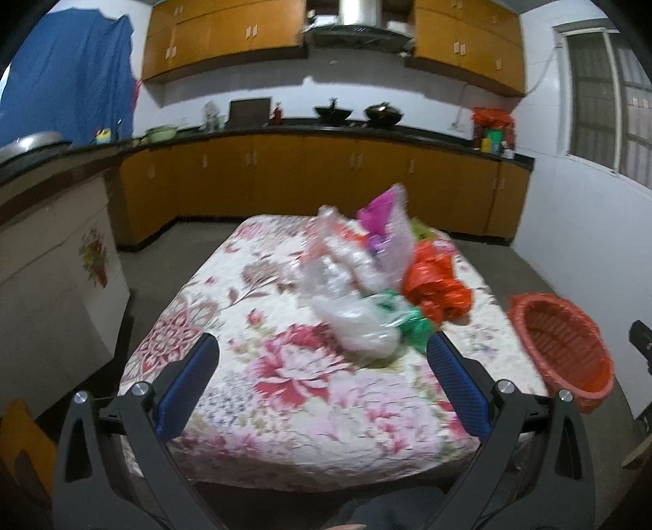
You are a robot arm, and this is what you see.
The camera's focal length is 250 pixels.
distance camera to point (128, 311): 39 in
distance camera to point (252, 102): 74 in
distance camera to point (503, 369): 10 in
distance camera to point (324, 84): 71 in
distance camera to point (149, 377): 9 in
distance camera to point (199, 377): 3 in
